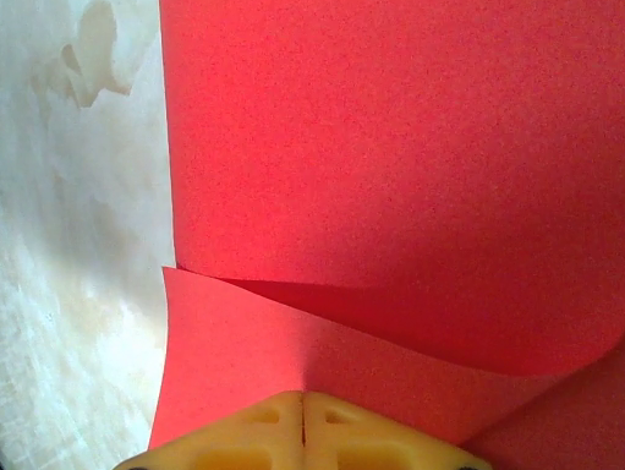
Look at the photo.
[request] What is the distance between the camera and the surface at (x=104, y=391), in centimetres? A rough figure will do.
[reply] 18 cm.
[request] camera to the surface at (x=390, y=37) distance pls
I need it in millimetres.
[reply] Roughly 69 mm.
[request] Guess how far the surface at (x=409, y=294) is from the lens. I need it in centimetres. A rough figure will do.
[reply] Around 7 cm.
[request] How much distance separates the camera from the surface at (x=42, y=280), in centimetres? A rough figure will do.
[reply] Maybe 21 cm.
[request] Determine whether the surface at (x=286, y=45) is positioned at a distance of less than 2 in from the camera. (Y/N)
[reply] N
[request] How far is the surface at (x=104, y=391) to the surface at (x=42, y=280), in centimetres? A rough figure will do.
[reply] It comes to 7 cm.
